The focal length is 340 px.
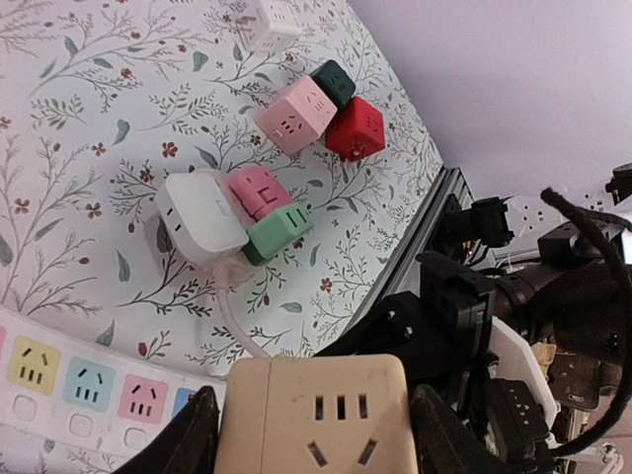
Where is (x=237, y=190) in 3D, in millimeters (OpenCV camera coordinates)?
(-62, -35, 270)

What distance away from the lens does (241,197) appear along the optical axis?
270mm

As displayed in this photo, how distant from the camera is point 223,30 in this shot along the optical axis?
36.3cm

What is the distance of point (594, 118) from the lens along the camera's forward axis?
525mm

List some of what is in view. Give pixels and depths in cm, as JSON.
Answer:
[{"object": "table", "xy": [89, 128], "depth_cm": 24.0}, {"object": "power strip", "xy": [79, 379], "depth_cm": 17.7}, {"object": "beige socket cube", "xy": [315, 415], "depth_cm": 8.1}]

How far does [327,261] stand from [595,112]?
2.199ft

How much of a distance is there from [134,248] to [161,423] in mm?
142

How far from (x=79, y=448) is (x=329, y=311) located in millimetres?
296

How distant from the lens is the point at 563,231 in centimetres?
22.2

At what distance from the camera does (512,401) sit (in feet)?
0.374

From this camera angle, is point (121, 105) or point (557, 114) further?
point (557, 114)

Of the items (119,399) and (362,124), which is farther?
(362,124)

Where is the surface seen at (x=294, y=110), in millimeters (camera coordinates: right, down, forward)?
(-19, -127, 334)

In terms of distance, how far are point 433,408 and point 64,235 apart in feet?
0.878

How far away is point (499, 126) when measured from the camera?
0.658 m

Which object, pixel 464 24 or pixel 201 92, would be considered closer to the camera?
pixel 201 92

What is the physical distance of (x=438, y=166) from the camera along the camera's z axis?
0.689 metres

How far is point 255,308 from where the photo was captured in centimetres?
32.0
